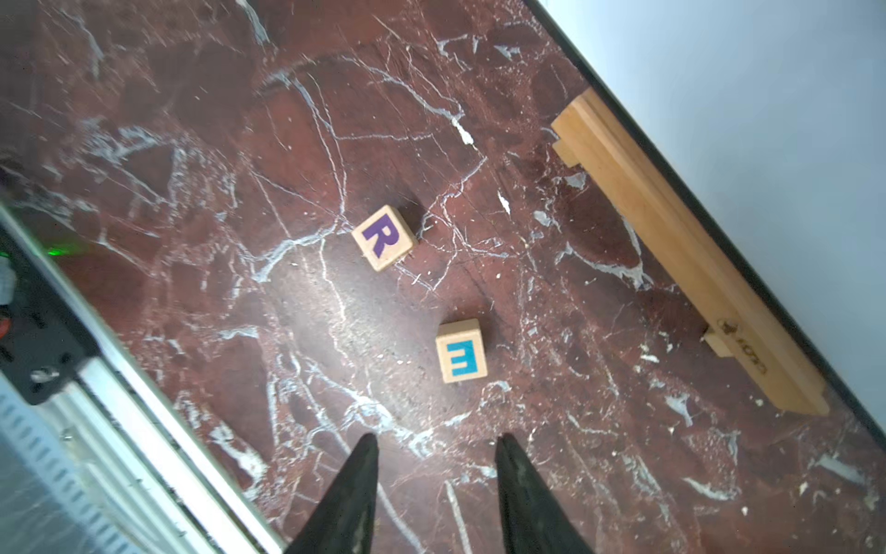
Relative to the gripper's fingertips, the wooden stand at (595, 143) is positioned 7.7 cm right, 7.2 cm up and 10.2 cm forward.
